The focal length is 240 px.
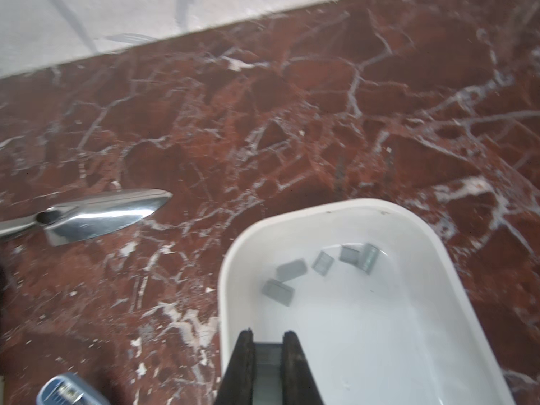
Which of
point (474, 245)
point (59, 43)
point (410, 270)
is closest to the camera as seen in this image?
point (410, 270)

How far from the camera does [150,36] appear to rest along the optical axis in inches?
18.19

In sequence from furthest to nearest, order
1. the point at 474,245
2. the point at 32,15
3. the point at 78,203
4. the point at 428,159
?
the point at 32,15 → the point at 78,203 → the point at 428,159 → the point at 474,245

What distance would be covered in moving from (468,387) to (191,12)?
0.592m

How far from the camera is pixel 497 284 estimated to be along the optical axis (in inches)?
8.24

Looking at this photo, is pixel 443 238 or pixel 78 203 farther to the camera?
pixel 78 203

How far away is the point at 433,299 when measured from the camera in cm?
18.1

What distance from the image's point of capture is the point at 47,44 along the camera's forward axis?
1.603 ft

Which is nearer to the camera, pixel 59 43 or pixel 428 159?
pixel 428 159

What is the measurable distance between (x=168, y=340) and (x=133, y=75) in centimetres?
40.7

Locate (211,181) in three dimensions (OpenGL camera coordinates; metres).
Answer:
(-0.075, 0.025, -0.306)

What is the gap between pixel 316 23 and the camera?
0.383m

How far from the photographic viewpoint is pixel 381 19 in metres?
0.359

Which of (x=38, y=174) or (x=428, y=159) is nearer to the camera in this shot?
(x=428, y=159)

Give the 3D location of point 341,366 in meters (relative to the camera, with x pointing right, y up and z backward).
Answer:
(0.060, -0.129, -0.204)

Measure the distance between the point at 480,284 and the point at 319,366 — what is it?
5.98 inches

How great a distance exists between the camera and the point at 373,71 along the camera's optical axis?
32.5 cm

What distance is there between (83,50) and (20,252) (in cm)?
39.4

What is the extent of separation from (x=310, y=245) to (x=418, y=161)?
0.147 m

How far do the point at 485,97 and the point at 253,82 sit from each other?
28.7 cm

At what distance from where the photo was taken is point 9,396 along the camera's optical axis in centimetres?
24.9

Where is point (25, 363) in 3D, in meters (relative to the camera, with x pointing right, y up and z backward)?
(-0.269, -0.166, -0.259)

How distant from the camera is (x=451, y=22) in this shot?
13.09 inches
